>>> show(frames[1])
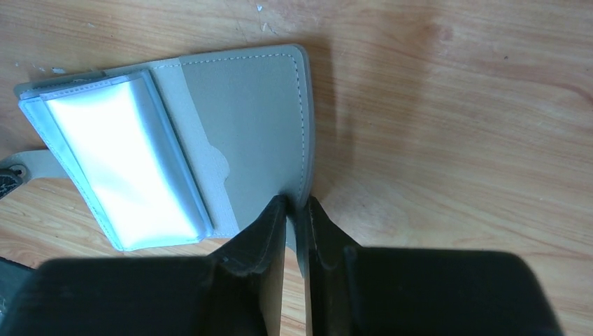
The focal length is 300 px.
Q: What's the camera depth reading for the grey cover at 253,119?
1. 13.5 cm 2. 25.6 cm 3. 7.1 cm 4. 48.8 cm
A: 1.
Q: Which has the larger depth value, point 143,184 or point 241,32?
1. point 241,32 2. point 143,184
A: 2.
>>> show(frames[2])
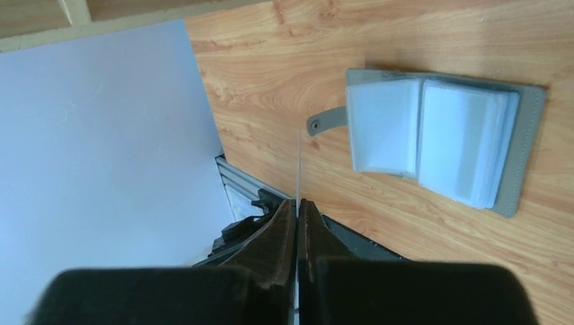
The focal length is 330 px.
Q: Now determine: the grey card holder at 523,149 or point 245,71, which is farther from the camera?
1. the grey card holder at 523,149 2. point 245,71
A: 2.
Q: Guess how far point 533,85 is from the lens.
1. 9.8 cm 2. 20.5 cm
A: 2.
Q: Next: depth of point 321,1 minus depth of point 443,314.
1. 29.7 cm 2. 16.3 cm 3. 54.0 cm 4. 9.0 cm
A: 1.
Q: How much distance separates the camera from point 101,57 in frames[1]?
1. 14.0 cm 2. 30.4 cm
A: 1.
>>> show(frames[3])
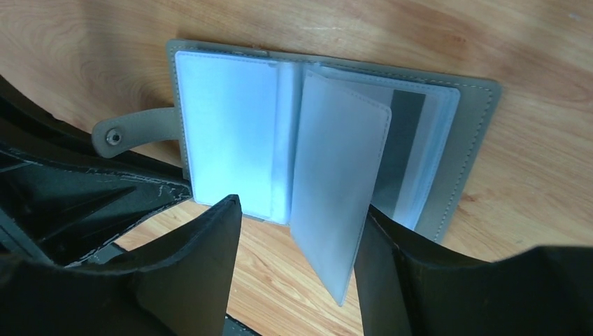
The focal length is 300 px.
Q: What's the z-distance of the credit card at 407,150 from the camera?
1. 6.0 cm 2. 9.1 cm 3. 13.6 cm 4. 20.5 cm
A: 3.
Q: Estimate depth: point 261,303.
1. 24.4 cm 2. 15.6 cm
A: 1.
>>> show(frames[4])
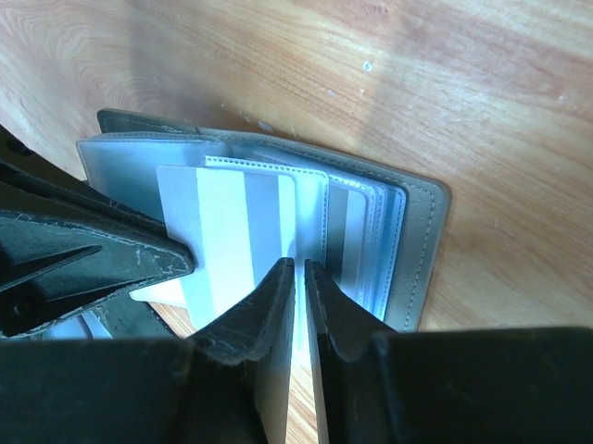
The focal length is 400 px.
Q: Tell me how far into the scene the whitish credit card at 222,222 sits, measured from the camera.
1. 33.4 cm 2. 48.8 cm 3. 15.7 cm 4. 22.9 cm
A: 3.
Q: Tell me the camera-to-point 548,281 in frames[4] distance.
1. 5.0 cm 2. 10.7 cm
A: 2.
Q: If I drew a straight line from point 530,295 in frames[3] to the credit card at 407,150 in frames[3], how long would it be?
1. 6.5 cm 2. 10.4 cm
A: 2.
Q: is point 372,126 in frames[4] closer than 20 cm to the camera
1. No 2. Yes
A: 2.
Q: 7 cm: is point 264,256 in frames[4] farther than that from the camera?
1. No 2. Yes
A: 2.
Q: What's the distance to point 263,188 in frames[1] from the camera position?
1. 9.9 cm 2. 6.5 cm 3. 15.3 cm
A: 3.
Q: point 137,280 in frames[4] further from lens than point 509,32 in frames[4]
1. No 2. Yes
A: 2.
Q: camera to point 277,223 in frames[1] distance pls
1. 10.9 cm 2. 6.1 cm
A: 1.
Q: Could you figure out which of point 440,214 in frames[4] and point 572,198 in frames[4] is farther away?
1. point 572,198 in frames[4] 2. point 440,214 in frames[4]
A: 2.
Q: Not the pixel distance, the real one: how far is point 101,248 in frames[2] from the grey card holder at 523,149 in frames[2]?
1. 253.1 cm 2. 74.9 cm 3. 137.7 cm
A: 2.
